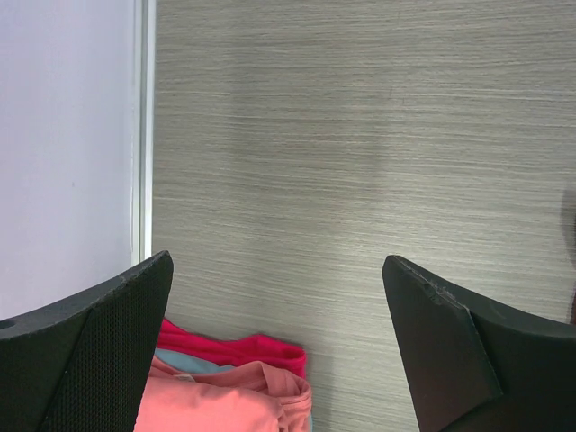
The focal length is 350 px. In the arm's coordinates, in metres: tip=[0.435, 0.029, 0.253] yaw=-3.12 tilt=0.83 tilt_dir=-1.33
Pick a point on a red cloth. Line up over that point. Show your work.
Red cloth: at (281, 355)
Where the gripper would land: (334, 219)
Gap right in the image ~ -0.056 m
Gap up in the image ~ -0.153 m
Image right, in the arm's axes = (cos(yaw), sin(yaw)) = (cos(-3.12), sin(-3.12)) = (-1.000, -0.022)
Image up, in the arm's axes = (-sin(yaw), cos(yaw)) = (0.022, -1.000)
Move = gap right * image right + gap up * image up = -0.056 * (-1.000, -0.022) + (-0.153) * (0.022, -1.000) = (0.053, 0.154) m
New position = tip + move = (0.435, 0.029) + (0.053, 0.154) = (0.488, 0.183) m
Length of the move = sqrt(0.053**2 + 0.154**2) = 0.163 m
Already lined up (within 0.02 m)? 0.163 >= 0.02, so no
